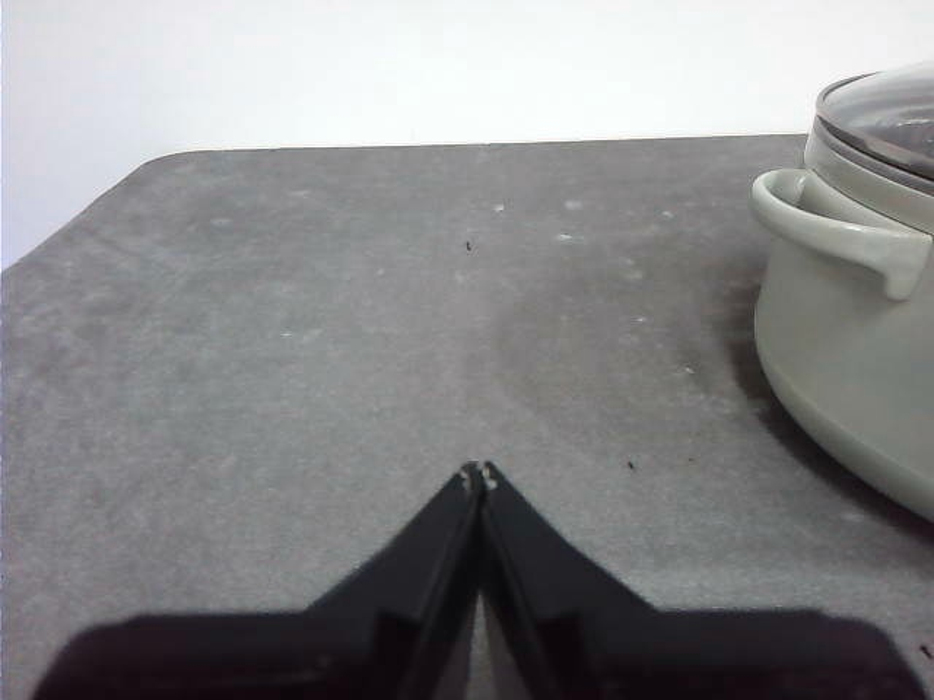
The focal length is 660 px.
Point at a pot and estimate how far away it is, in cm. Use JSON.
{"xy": [844, 309], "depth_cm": 25.3}
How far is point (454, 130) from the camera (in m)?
0.74
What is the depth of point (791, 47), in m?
0.72
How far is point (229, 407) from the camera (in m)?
0.34
